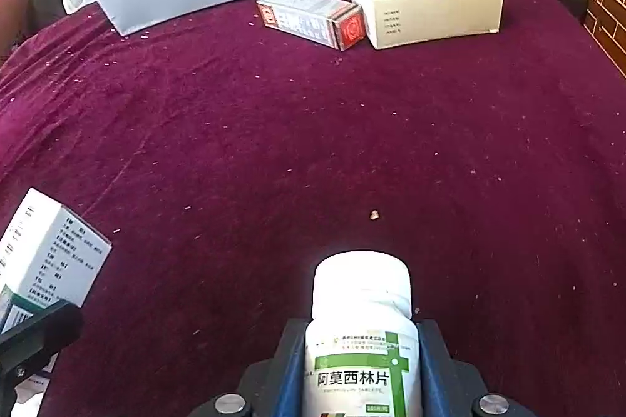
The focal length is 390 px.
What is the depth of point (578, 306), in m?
0.144
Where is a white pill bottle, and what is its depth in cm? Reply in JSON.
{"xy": [363, 407], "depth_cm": 8.6}
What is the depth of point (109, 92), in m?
0.283
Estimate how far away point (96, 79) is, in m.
0.306
